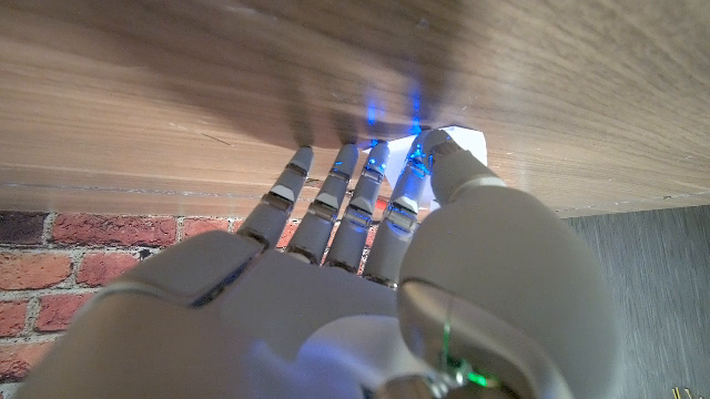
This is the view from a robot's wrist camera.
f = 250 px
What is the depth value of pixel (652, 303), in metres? 1.228 metres.
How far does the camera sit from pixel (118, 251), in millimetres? 494 millimetres.
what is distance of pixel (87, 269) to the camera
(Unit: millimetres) 474 millimetres.
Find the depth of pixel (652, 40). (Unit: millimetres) 91 millimetres.
